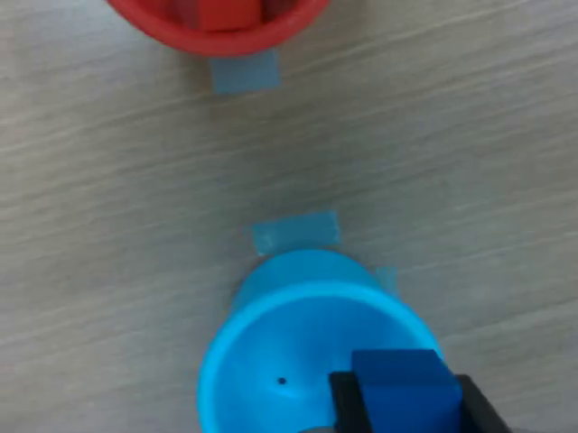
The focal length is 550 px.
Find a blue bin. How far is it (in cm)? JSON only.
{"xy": [310, 307], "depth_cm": 28.6}
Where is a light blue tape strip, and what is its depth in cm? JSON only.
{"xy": [310, 230], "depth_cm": 28.1}
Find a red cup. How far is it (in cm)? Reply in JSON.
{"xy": [295, 15], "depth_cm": 18.6}
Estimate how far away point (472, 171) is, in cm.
27.7
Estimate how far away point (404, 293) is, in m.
0.291
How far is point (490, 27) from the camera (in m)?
0.261
